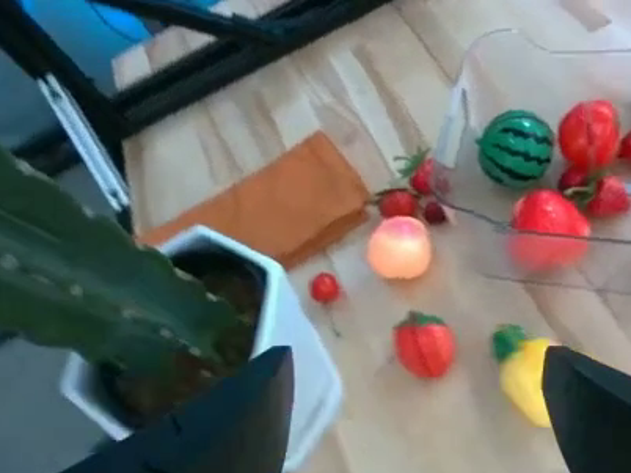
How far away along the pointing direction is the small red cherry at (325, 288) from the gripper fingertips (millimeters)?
Roughly 302 millimeters.

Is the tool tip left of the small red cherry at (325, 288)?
No.

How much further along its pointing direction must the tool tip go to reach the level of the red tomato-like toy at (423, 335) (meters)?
Roughly 0.229 meters.

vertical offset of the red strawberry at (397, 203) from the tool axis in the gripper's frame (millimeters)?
Down: 35 millimeters.

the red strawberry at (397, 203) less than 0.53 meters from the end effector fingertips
Yes.

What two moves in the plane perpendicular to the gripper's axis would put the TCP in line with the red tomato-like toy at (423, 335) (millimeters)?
Right: 16 millimeters, down: 105 millimeters.

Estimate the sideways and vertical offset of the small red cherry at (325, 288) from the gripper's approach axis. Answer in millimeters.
Left: 60 millimeters, down: 98 millimeters.

